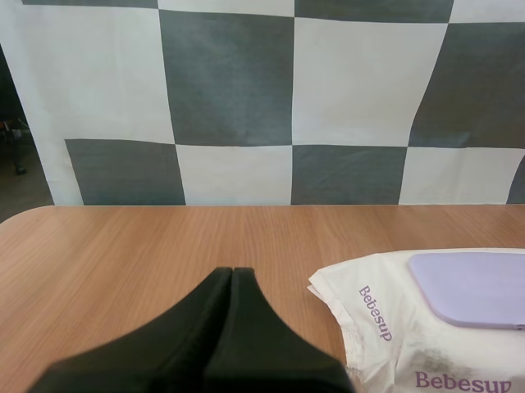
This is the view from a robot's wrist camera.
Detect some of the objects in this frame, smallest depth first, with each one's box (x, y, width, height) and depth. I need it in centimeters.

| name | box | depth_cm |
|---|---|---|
| white wet wipes pack | [308, 249, 217, 144] | 19.6 |
| checkered cloth | [0, 0, 525, 205] | 38.6 |

